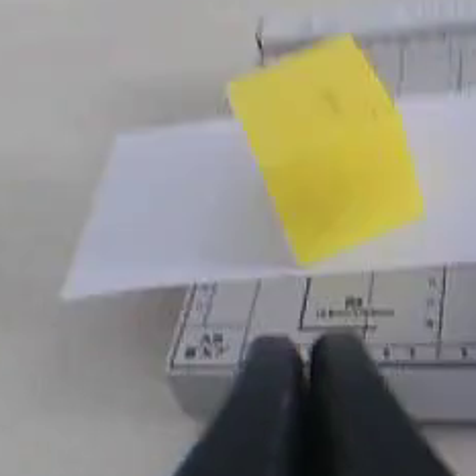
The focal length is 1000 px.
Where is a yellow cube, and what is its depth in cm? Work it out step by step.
Position in the image: (319, 117)
Opposite edges: (292, 56), (369, 238)
Size in the image = √((369 − 292)² + (238 − 56)²) = 198 px
Physical size ≈ 8.4 cm
Distance = focal length × physical size / size in the image = 1000 × 8.4 / 198 = 42.4 cm
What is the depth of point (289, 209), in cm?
40.3
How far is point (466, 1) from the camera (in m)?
0.523
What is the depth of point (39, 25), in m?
0.717
